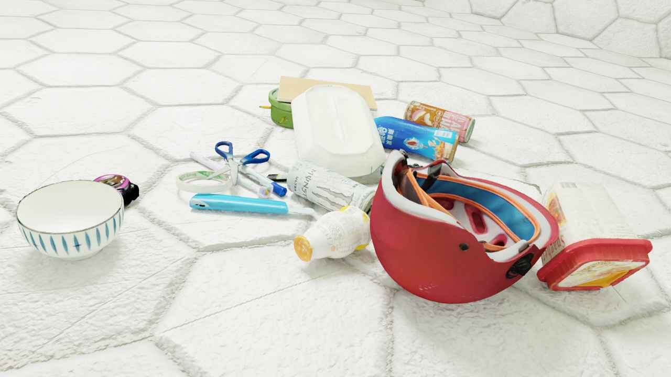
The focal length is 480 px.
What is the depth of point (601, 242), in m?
0.586
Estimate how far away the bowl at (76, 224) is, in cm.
59.7
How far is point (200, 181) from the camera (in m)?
0.746
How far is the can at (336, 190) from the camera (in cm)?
74.7
